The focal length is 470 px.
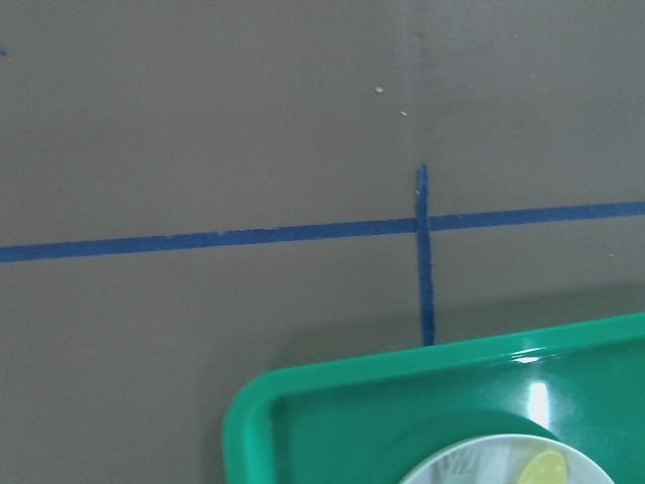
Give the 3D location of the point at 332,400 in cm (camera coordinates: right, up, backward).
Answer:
(0.6, -10.4, -31.3)

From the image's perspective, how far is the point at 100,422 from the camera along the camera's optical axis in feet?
0.980

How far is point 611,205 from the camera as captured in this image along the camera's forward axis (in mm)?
341

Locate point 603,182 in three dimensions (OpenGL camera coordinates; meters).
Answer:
(0.203, 0.045, -0.339)

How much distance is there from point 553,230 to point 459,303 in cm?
8.7

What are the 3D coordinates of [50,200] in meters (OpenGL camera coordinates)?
(-0.171, 0.028, -0.295)

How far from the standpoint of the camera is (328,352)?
1.032 feet

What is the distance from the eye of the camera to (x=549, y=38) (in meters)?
0.332

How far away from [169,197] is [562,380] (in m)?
0.300

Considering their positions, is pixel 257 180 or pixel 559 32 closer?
pixel 257 180

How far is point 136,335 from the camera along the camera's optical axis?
0.301m

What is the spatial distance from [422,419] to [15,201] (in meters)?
0.301

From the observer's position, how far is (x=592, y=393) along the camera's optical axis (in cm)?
33.6

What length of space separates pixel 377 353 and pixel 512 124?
185 mm

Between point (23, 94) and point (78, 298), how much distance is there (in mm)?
133

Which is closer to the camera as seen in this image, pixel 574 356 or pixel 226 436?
pixel 226 436

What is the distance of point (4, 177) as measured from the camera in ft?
0.957

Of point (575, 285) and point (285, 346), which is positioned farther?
point (575, 285)

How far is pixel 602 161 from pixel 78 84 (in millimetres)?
361

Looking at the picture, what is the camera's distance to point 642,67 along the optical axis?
0.340 m

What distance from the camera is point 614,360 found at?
1.108ft
